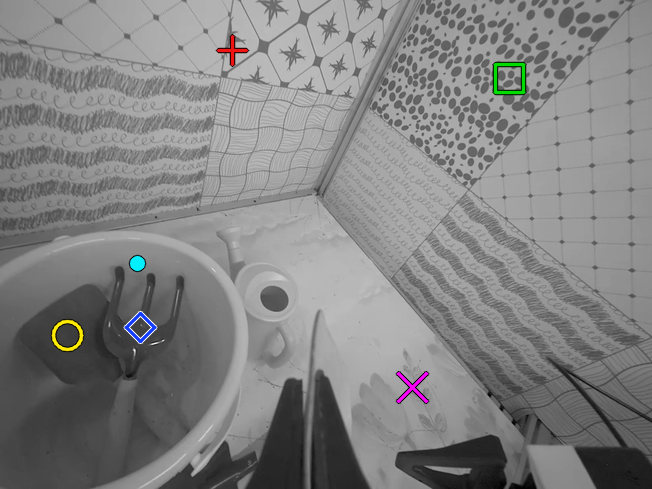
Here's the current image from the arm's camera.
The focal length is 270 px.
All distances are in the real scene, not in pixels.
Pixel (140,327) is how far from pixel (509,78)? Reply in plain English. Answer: Roughly 69.8 cm in a straight line.
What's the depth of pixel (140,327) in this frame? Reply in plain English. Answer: It's about 29.2 cm away.
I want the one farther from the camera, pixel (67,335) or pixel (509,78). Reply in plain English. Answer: I'd go with pixel (509,78).
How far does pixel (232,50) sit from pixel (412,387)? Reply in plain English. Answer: Looks like 64.0 cm.
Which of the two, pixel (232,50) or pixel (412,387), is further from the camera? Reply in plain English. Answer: The more distant is pixel (412,387).
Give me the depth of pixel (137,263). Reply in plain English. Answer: The camera is 28.9 cm from pixel (137,263).
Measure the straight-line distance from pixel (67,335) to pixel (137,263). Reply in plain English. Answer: ~8.9 cm
